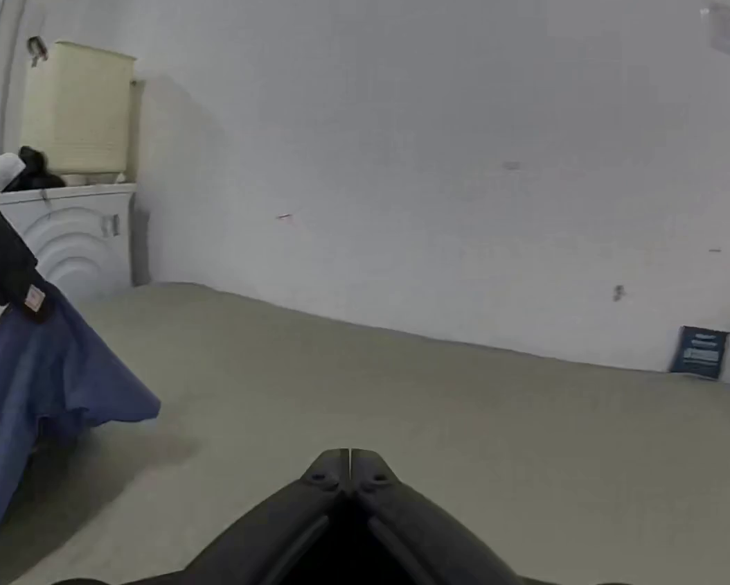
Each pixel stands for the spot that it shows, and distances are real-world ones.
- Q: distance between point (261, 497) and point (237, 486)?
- approx. 1.4 inches
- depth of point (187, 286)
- approx. 50.5 inches
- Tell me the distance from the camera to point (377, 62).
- approx. 38.2 inches
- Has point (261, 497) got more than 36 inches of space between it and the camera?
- no
